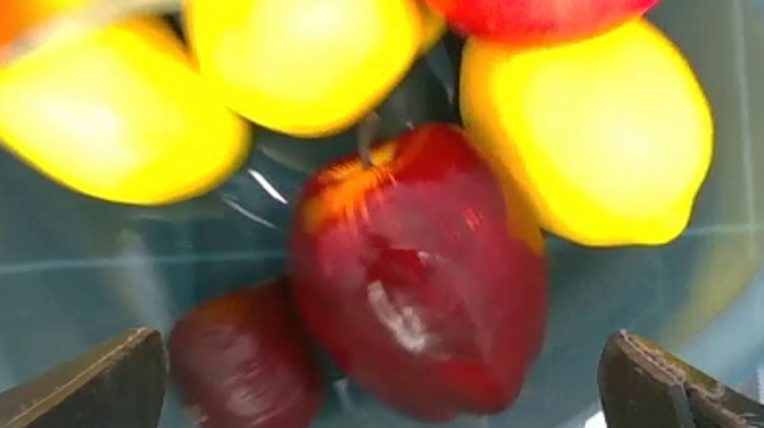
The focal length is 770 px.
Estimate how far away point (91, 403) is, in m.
0.11
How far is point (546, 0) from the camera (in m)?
0.18
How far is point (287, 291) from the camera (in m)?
0.24
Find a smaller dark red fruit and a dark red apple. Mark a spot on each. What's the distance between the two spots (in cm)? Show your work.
Smaller dark red fruit: at (242, 368), depth ≈ 22.5 cm
Dark red apple: at (419, 269), depth ≈ 20.9 cm
Difference in the image plane ≈ 5.9 cm
Depth difference = 22.5 - 20.9 = 1.6 cm
Straight-line distance = √(difference in the image plane² + depth difference²) = √(5.9² + 1.6²) = 6.1 cm
